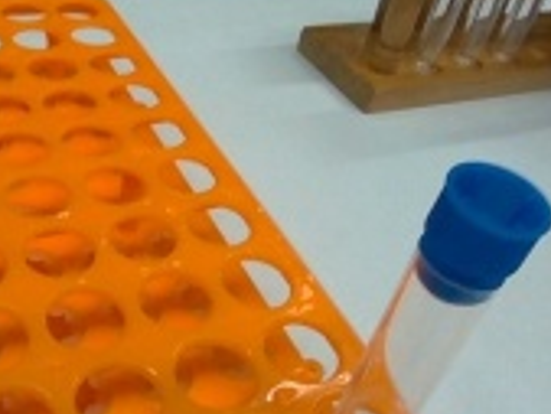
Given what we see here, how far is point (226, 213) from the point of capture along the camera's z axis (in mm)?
240

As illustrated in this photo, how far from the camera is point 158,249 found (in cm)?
18.8

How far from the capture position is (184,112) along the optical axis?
237 mm

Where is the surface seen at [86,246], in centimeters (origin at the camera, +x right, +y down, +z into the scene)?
(-4.9, 1.0, 17.9)

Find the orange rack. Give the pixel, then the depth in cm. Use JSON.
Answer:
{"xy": [27, 252], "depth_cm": 17.2}

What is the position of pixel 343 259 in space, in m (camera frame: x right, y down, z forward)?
(0.024, 0.019, 0.275)

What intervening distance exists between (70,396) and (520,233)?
0.092 metres

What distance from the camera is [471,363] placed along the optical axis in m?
0.249

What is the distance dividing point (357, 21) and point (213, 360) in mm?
333

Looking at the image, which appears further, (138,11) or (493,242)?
(138,11)

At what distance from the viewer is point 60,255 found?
0.175 m

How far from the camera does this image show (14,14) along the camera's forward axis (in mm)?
273

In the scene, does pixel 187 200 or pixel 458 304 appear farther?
pixel 187 200

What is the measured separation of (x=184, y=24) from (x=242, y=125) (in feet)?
0.334

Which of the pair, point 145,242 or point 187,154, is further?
point 187,154

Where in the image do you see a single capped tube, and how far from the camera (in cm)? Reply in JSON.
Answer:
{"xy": [435, 308], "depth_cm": 12.1}

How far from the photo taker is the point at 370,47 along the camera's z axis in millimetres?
382

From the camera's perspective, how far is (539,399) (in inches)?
9.64

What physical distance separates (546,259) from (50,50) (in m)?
0.212
